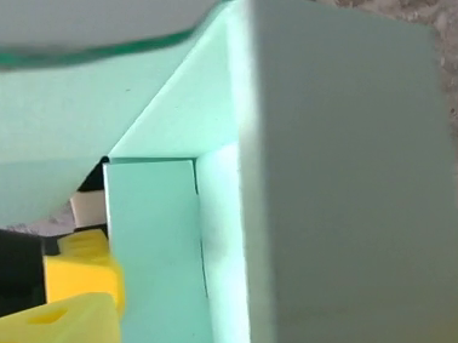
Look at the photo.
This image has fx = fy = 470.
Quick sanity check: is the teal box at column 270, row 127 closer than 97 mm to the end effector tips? Yes
